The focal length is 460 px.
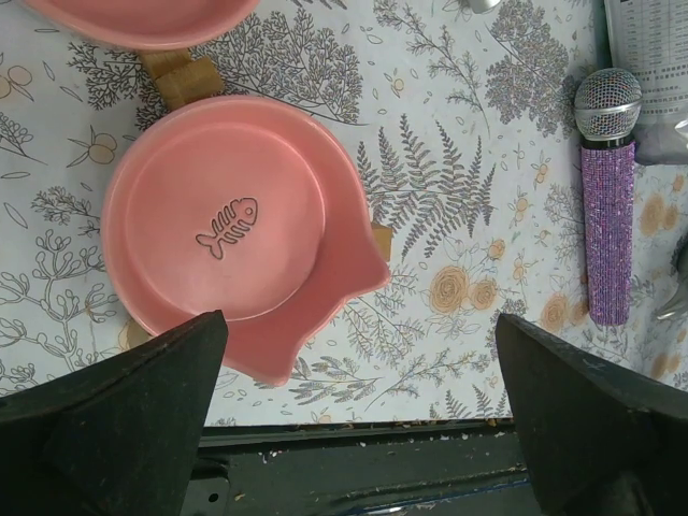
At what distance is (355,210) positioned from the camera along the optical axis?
0.815 ft

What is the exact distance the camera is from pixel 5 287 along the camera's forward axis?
0.746 ft

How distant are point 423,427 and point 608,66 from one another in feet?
1.174

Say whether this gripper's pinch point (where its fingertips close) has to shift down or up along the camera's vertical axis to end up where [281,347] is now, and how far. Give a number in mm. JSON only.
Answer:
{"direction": "down", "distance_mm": 26}

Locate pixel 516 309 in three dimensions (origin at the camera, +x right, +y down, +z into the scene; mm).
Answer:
(158, 47, 414)

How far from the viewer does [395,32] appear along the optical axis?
29.3 cm

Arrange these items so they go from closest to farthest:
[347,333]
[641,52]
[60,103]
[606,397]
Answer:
[606,397], [60,103], [347,333], [641,52]

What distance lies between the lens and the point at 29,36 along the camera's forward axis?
0.689 feet

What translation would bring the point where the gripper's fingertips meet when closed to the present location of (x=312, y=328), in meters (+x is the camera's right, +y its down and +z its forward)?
(-0.022, 0.017, 0.098)

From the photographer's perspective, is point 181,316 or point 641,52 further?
point 641,52

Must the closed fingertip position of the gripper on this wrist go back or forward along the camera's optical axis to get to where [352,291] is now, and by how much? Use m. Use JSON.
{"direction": "forward", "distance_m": 0.099}

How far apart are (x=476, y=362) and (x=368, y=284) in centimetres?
21.0

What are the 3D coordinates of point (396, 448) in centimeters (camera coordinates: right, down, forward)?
(4.3, 15.8, 37.8)

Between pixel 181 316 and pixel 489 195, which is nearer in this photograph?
pixel 181 316

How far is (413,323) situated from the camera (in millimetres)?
357

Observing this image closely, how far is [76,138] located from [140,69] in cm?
4.5

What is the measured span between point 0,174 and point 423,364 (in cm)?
29.7

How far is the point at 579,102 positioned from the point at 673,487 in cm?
37.9

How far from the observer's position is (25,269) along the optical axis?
0.229 metres

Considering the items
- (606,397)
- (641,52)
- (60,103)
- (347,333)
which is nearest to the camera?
(606,397)

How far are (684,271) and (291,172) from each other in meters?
0.529

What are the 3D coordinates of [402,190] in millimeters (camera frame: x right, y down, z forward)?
(41, -47, 324)

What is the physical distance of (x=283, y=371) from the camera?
0.757 ft

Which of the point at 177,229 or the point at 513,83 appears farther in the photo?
the point at 513,83

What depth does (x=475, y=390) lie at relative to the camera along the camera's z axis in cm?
41.1

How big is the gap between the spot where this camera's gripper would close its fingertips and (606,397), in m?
0.081

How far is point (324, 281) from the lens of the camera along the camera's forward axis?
26.3cm
